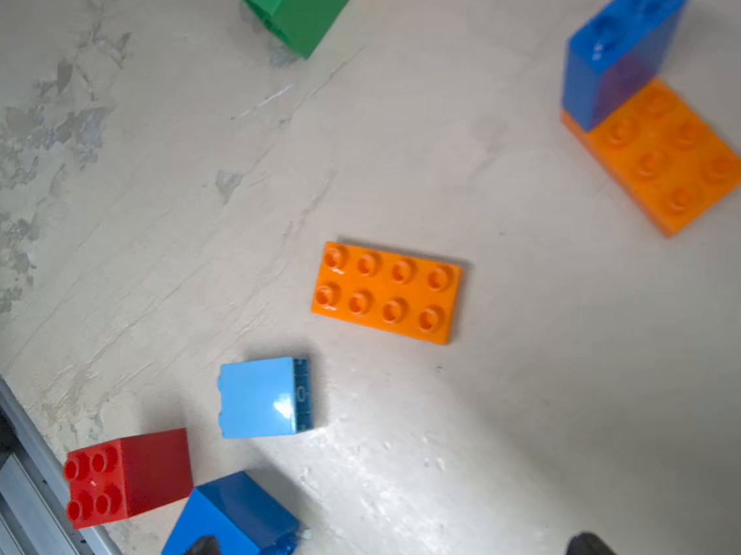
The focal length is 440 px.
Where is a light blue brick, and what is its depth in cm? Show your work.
Position in the image: (261, 396)
Edges: (221, 400), (311, 395)
Apparent span = sqrt((311 - 221)**2 + (400 - 395)**2) = 90 px
Physical span ~ 4.1 cm
Depth = focal length * physical span / apparent span = 440 * 4.1 / 90 = 20.0 cm
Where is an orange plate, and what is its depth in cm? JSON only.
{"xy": [652, 131], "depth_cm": 16.6}
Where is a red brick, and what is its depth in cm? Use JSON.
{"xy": [128, 478], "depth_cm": 19.0}
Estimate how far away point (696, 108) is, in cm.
17.1
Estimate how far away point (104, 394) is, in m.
0.244
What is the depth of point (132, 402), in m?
0.238
